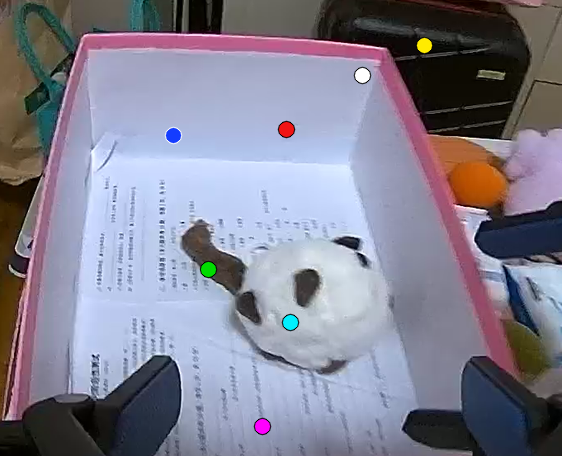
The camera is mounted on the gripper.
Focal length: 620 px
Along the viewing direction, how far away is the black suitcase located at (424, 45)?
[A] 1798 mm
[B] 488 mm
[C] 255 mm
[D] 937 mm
D

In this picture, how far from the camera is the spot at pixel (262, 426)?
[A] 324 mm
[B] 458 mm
A

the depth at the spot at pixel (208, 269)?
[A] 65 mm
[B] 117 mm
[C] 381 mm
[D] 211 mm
C

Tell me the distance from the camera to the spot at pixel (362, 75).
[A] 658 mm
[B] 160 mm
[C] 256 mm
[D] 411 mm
D

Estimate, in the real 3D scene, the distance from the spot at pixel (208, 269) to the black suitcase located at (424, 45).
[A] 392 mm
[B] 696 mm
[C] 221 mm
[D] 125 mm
B

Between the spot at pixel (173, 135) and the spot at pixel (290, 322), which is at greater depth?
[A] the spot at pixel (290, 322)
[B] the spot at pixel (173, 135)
B

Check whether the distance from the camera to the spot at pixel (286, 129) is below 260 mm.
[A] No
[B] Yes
A

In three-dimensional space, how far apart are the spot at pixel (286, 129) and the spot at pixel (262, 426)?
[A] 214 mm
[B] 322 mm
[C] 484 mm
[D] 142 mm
A

